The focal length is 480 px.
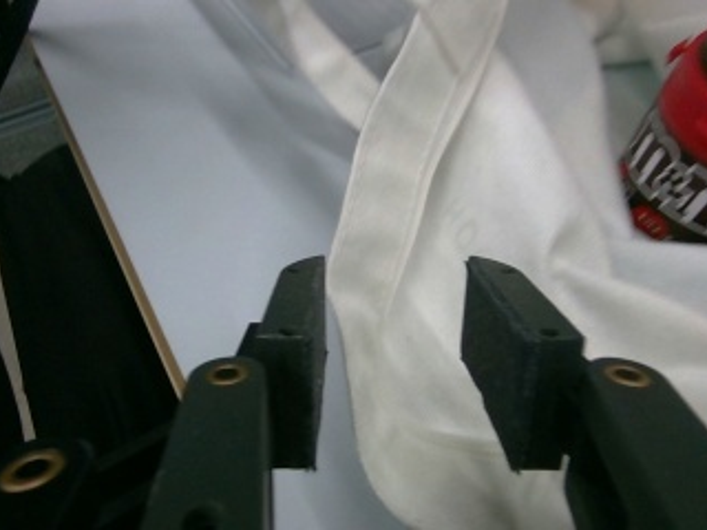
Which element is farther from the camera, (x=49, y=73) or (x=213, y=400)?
(x=49, y=73)

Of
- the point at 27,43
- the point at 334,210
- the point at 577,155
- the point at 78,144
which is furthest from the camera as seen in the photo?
the point at 27,43

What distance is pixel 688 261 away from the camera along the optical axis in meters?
0.150

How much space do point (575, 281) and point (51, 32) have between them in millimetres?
322

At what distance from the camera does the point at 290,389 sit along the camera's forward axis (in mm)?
75

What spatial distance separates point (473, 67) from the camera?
16.7 centimetres

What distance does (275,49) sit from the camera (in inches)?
10.74

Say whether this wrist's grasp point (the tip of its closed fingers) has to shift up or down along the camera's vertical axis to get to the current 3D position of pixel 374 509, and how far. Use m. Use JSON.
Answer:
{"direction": "down", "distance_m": 0.060}

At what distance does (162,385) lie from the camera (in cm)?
24.1

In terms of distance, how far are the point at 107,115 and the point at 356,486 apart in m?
0.215

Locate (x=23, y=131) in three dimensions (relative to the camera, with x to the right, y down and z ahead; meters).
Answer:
(-0.794, -0.322, 1.148)

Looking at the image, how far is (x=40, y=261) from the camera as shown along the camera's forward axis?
28.5 centimetres

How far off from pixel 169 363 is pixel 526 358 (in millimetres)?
138

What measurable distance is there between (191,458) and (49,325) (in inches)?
9.92

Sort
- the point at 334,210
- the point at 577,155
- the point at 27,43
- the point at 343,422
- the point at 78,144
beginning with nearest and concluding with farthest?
1. the point at 343,422
2. the point at 577,155
3. the point at 334,210
4. the point at 78,144
5. the point at 27,43

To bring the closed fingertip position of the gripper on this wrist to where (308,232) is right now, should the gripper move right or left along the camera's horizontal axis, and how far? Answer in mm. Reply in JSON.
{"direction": "left", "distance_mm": 28}

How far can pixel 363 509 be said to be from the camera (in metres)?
0.132

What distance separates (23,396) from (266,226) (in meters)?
0.154

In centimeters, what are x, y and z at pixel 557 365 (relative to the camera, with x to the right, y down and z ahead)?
(3.1, 1.5, 7.2)

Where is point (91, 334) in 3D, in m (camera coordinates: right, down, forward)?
(-0.140, 0.037, 0.257)

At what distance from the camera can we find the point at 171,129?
0.236m

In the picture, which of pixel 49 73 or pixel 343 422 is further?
pixel 49 73

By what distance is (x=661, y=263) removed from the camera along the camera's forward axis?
15.1 cm

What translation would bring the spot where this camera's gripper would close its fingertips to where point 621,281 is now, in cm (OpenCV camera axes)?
(6.8, -0.2, 2.4)

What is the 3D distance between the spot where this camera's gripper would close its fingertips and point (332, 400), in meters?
0.064

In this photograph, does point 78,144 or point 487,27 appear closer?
point 487,27

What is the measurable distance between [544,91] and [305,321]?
153 mm
